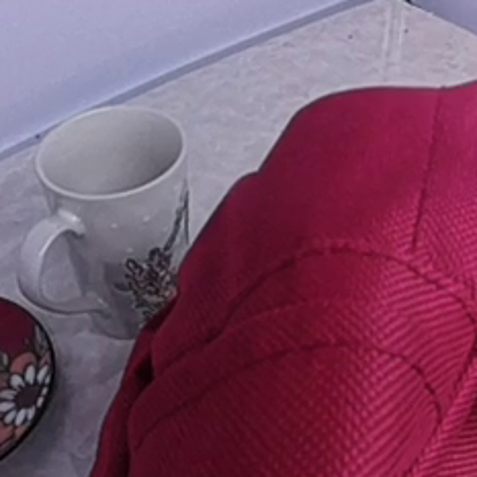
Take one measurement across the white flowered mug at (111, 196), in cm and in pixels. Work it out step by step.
Actual size ~ 14.1 cm
Edges: (93, 319), (124, 108)
Size in the image = sqrt((124 - 93)**2 + (319 - 108)**2) = 213 px
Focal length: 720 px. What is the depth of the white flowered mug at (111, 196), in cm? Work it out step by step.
Distance = focal length * actual size / size in the image = 720 * 14.1 / 213 = 47.7 cm
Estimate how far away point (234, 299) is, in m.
0.098
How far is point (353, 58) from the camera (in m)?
0.752
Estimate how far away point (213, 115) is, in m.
0.682
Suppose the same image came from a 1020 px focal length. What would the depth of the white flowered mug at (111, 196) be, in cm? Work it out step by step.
Distance = focal length * actual size / size in the image = 1020 * 14.1 / 213 = 67.5 cm
